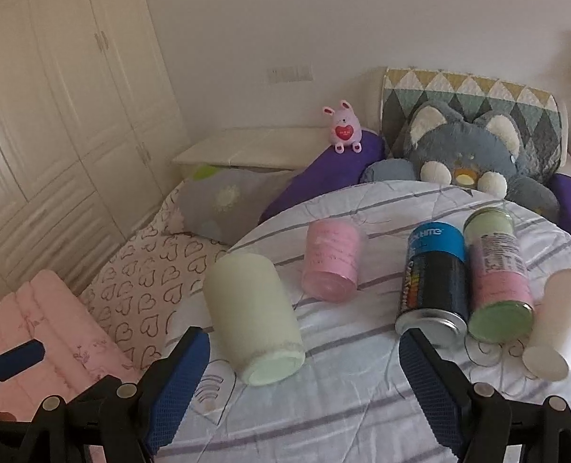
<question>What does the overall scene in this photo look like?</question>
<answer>Several rounded, capsule-like objects in pale green, pink, dark blue and other colours stand on a light, patterned surface. Soft toys and cushions sit behind them against a plain pale wall. Dark parts of a gripper show along the bottom edge.</answer>
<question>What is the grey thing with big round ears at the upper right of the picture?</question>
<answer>A grey plush toy</answer>
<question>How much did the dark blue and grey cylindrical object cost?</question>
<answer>The photo doesn't show its price, so I can't tell.</answer>
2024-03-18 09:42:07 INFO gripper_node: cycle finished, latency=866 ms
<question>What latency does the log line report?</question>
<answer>866 ms</answer>
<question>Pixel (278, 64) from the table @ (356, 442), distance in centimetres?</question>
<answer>147.5 cm.</answer>
